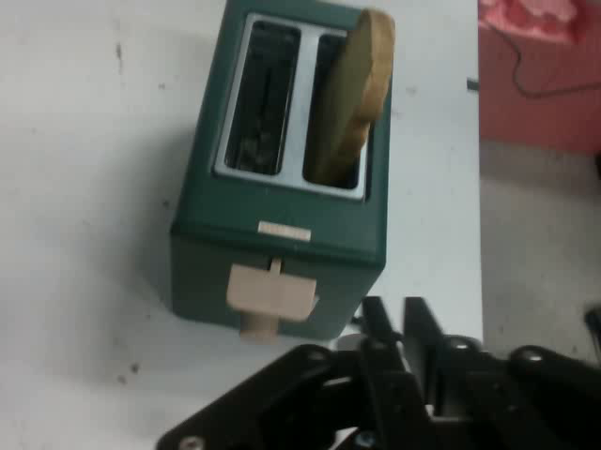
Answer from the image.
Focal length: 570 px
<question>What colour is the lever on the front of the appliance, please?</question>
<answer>Beige</answer>
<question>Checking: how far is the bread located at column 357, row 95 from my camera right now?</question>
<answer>337 mm</answer>
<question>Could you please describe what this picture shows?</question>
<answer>A green toaster with a slice of bread sticking out of one slot sits on a white surface, with part of a black gripper at the bottom edge.</answer>
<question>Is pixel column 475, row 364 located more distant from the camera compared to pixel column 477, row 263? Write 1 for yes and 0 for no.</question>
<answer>0</answer>
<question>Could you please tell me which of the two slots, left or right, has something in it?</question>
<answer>The right slot</answer>
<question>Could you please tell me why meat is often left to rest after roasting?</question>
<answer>Resting lets the juices settle back into the meat, so less is lost when it is cut.</answer>
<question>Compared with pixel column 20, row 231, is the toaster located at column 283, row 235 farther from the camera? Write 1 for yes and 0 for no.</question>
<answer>0</answer>
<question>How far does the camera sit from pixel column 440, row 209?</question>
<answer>551 mm</answer>
